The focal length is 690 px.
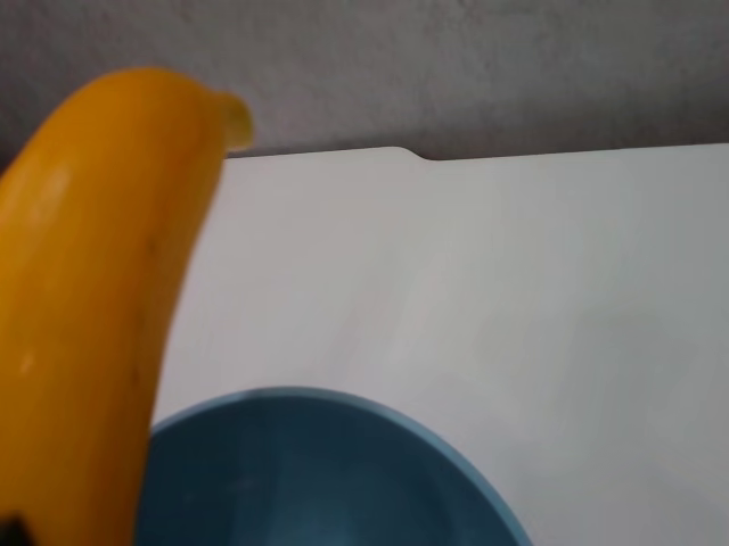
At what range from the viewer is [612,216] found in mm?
440

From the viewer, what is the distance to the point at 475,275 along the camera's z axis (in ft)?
1.49

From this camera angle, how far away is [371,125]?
59.7 cm

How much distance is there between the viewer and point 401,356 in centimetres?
42.9

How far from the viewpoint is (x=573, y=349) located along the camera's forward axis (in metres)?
0.38

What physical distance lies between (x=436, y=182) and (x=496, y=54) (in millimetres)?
110

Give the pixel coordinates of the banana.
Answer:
(90, 286)

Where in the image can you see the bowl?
(318,478)

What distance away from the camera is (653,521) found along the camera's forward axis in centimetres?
29.5

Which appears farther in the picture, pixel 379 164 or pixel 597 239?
pixel 379 164

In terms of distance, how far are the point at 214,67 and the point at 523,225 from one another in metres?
0.31

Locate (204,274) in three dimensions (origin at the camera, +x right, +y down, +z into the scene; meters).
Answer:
(-0.145, 0.000, 0.597)

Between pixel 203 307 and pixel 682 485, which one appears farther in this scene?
pixel 203 307

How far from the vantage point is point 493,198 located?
506mm

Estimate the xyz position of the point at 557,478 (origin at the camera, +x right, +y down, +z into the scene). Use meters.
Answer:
(0.087, 0.096, 0.327)

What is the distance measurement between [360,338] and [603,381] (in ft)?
0.53

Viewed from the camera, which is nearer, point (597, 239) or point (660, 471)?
point (660, 471)

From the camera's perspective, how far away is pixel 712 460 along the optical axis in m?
0.30

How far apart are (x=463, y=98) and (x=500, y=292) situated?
0.18 m
